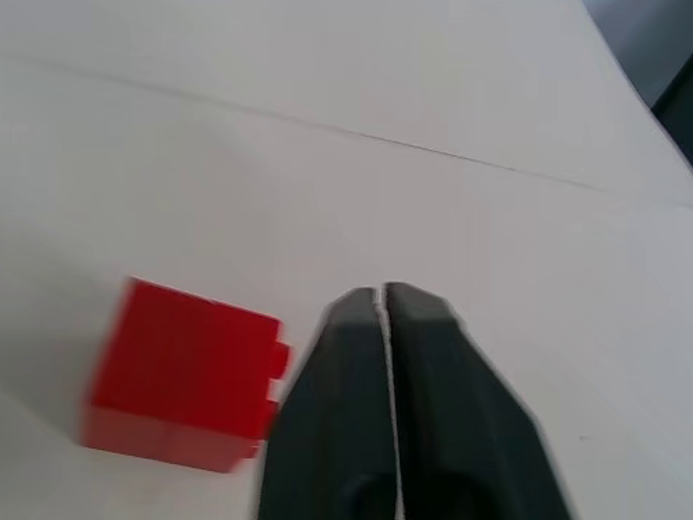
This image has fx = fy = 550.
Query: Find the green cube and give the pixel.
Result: No green cube in view
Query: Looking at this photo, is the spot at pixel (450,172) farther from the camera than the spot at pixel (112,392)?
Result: Yes
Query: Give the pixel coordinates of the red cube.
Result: (186,376)
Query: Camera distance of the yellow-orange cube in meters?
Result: Not found
